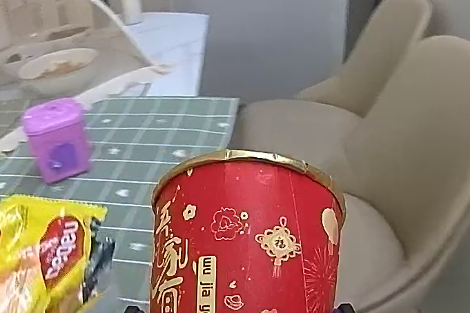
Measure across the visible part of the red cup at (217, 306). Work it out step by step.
Real size ≈ 5.2 cm
Endpoints: (150, 304), (331, 310)
Apparent size = sqrt((331 - 150)^2 + (310 - 304)^2) = 181 px
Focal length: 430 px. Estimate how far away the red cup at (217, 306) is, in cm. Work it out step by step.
Depth = focal length * real size / apparent size = 430 * 5.2 / 181 = 12.4 cm
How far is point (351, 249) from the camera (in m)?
0.921
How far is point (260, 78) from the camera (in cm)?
226.0
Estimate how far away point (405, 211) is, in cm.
89.4
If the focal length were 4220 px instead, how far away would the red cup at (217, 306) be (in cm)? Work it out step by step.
Depth = focal length * real size / apparent size = 4220 * 5.2 / 181 = 121.2 cm
